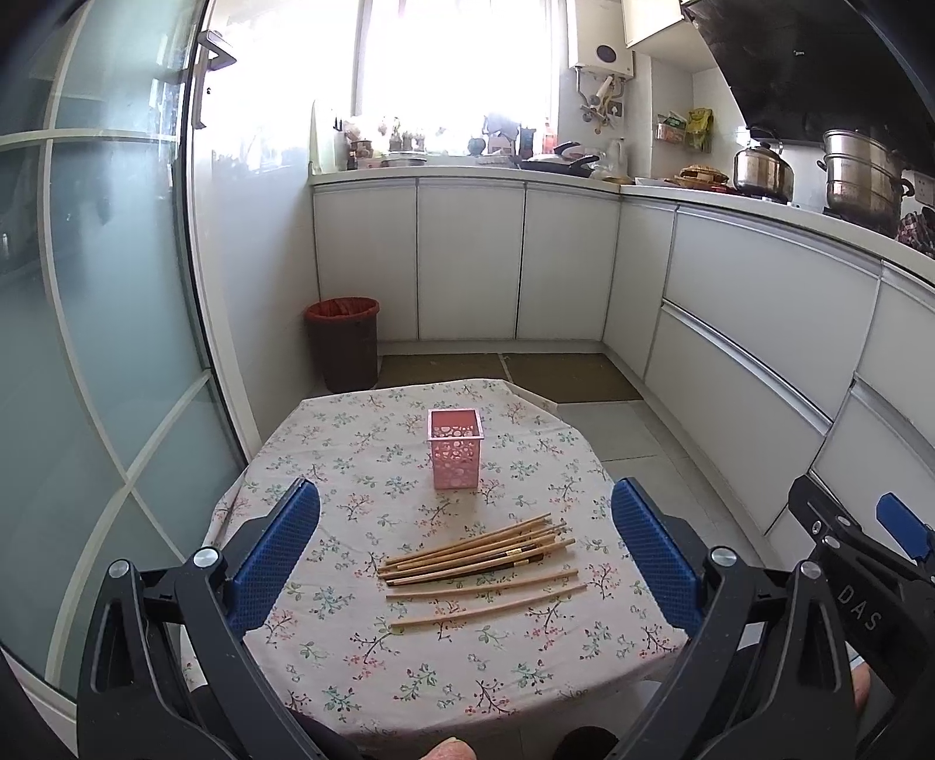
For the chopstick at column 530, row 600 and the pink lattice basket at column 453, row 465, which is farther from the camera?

I'd go with the pink lattice basket.

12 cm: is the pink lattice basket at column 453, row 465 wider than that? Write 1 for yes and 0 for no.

0

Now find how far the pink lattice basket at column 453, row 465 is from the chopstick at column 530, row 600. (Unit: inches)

It's about 8.7 in.

